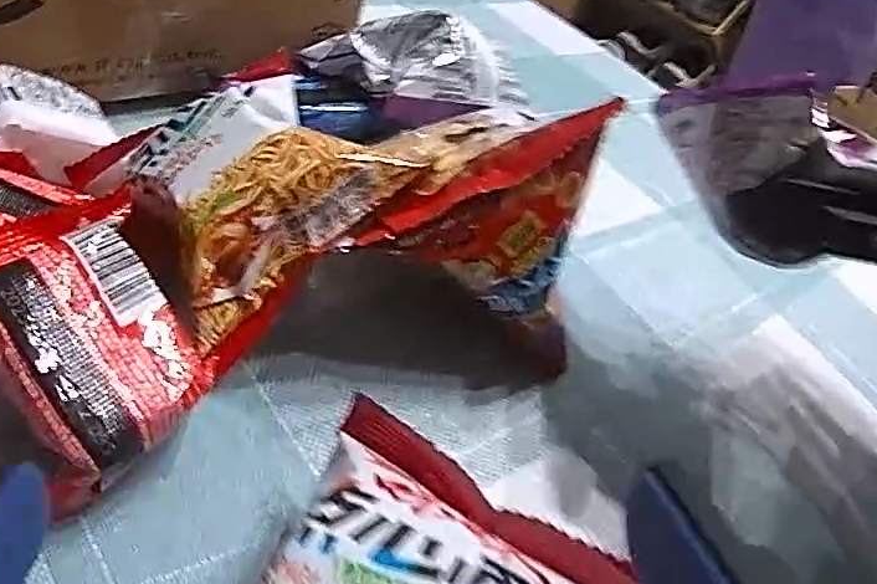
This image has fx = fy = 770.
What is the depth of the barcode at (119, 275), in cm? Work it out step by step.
True size ~ 3.2 cm
Endpoints: (88, 226), (144, 315)
Size in the image = sqrt((144 - 88)**2 + (315 - 226)**2) = 105 px
Depth = focal length * true size / size in the image = 770 * 3.2 / 105 = 23.5 cm
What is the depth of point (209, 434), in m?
0.242
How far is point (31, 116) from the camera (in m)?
0.296
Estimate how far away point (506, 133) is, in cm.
28.1
